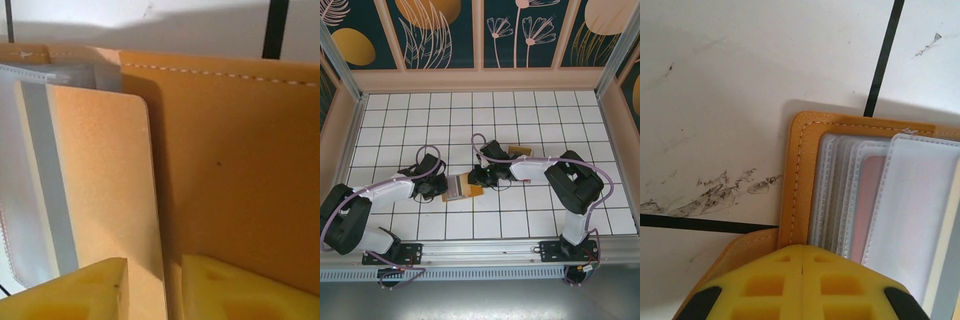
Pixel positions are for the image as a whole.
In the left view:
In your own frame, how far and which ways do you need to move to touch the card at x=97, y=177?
Left by 0.6 inches, up by 0.7 inches, forward by 0.7 inches.
